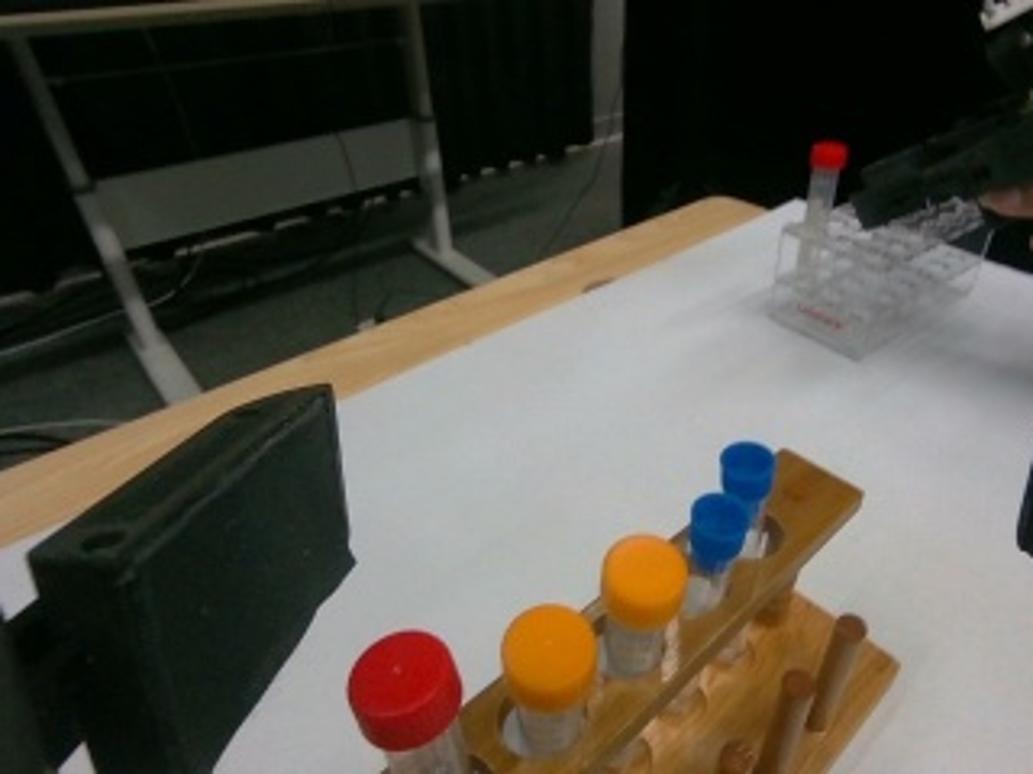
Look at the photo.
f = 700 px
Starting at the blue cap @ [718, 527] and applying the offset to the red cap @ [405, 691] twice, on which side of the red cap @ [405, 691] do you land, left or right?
left

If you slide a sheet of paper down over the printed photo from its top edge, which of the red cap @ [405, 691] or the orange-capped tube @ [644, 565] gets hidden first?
the orange-capped tube

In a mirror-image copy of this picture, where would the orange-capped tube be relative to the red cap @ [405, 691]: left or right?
left

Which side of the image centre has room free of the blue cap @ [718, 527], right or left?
left

